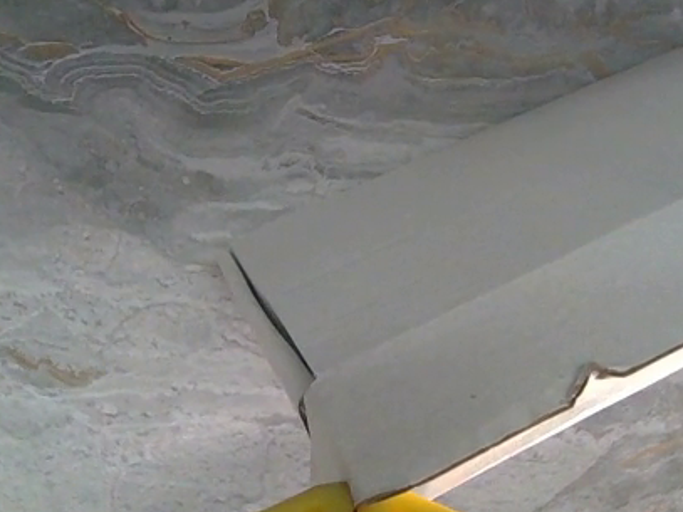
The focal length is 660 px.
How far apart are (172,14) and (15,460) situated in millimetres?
161

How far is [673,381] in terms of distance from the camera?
28.8 cm

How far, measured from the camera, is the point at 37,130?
0.209 metres

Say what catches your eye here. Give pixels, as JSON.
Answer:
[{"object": "paper box", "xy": [552, 272]}]

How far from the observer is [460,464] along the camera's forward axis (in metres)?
0.087

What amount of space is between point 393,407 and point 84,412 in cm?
16.9

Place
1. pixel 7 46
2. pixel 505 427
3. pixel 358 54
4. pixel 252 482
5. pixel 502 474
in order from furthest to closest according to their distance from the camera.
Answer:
pixel 502 474 > pixel 252 482 > pixel 358 54 > pixel 7 46 > pixel 505 427

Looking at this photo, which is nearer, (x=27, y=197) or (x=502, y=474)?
(x=27, y=197)

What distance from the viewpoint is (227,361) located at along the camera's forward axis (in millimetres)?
239

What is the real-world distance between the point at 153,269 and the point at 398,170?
0.305 ft

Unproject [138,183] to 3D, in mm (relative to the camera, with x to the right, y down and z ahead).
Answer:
(-68, -24, 220)

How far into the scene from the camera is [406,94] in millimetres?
235

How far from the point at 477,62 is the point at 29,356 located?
0.188 meters

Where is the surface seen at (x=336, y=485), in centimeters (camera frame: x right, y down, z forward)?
(-0.1, 3.0, 8.6)

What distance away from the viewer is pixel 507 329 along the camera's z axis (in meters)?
0.105

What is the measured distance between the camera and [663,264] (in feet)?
0.363

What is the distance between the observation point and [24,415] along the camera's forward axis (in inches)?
8.86
